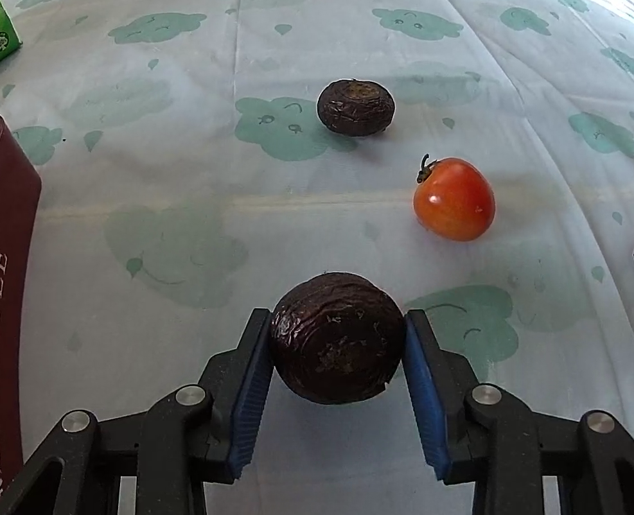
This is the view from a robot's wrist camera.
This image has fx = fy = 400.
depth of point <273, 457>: 4.8in
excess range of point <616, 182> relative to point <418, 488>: 2.7in
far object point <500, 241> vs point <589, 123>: point <589, 123>
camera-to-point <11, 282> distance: 5.1in
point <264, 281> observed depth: 5.9in
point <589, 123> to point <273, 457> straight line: 10.5in
